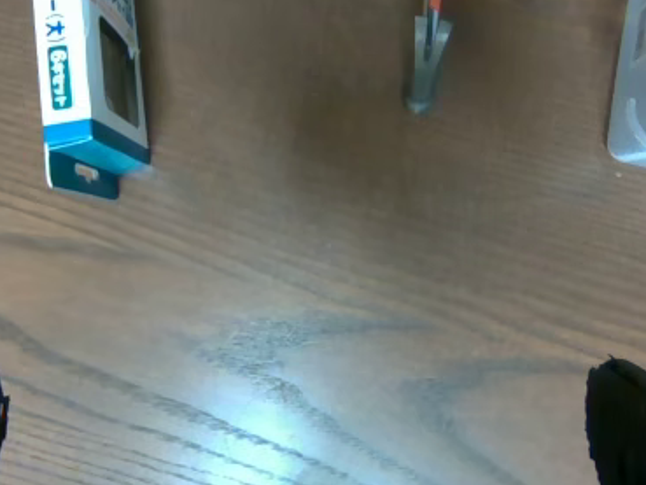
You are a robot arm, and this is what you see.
- How deep is the blue-and-white box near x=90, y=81 relative to the fingertips, in the gripper's pointing direction in inches?
- 6.4 inches
- How much should the hand move in the plane at right angles to the fingers to point right at the blue-and-white box in inches?
- left: 3.6 inches, then up: 0.3 inches
